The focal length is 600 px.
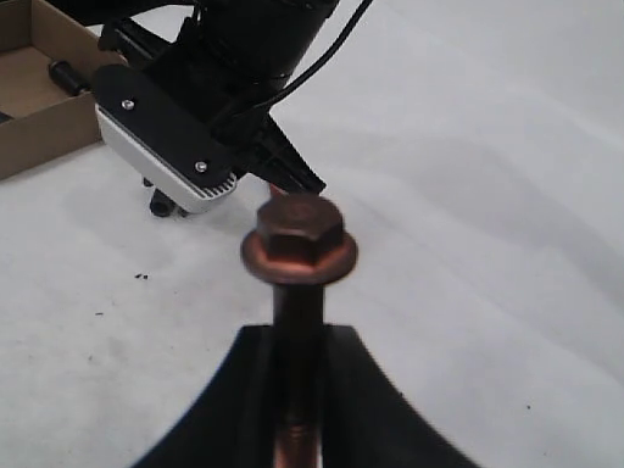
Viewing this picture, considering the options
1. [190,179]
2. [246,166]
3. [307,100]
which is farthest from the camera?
[307,100]

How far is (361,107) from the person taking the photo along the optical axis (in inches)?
24.35

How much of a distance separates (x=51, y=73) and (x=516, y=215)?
42.8cm

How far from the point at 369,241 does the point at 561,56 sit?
395mm

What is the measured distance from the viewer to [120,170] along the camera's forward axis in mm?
457

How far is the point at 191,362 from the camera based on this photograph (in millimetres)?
354

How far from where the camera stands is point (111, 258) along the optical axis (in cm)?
39.3

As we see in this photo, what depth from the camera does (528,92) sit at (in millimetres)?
741

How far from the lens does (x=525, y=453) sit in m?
0.371

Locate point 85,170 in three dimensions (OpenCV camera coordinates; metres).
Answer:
(-0.170, -0.048, 0.446)

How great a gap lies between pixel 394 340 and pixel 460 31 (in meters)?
0.505

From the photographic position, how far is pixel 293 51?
29.2 cm

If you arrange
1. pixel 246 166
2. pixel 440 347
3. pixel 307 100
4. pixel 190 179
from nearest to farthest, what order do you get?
1. pixel 190 179
2. pixel 246 166
3. pixel 440 347
4. pixel 307 100

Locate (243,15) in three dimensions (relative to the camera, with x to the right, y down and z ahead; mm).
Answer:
(-32, -102, 275)

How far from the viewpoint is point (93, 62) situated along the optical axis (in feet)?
1.672

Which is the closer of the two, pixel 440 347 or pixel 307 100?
pixel 440 347

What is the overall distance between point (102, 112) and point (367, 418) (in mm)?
229

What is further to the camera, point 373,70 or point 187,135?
point 373,70

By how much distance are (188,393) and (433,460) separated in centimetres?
28.5

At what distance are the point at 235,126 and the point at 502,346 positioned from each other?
0.250 metres

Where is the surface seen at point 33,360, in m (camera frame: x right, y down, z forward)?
(-0.152, 0.069, 0.330)

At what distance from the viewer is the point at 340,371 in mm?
97

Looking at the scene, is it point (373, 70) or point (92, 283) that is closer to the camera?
point (92, 283)
